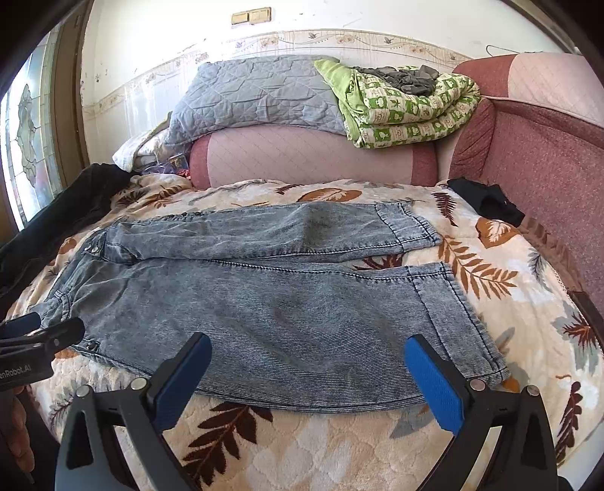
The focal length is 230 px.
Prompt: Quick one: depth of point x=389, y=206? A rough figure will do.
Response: 41 cm.

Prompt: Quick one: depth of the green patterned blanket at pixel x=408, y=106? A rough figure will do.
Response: 43 cm.

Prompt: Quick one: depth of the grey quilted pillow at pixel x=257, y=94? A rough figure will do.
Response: 52 cm.

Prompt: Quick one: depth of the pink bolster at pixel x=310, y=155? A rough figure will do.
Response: 60 cm.

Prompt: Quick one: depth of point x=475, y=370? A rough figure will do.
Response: 14 cm.

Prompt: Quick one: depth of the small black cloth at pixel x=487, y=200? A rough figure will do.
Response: 39 cm.

